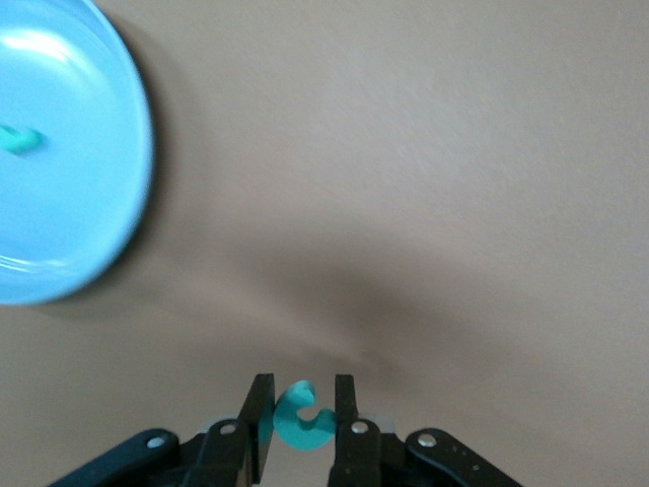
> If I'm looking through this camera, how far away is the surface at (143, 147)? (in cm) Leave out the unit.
21.1
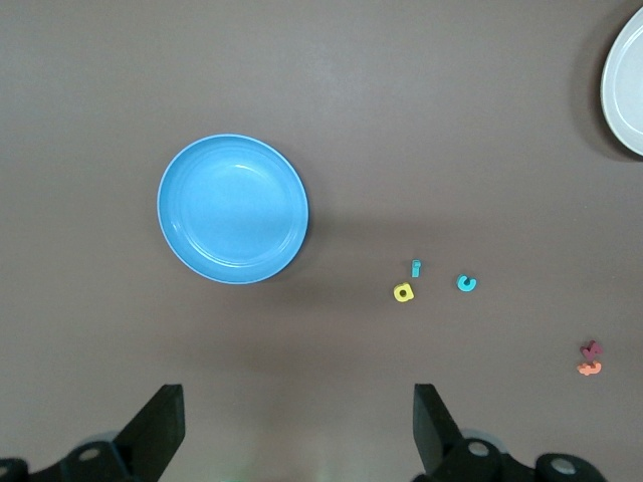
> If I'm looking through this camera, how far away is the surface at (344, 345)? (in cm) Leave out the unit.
58.2
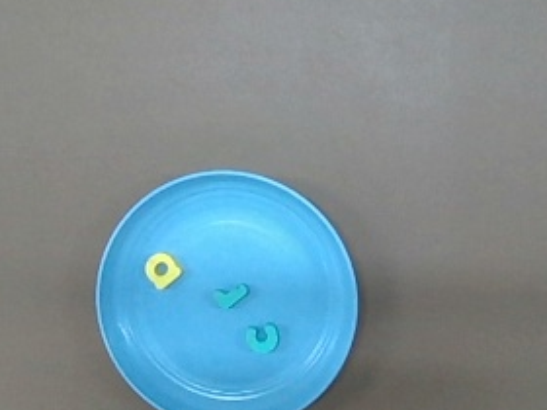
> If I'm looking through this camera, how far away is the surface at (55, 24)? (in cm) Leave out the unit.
58.7
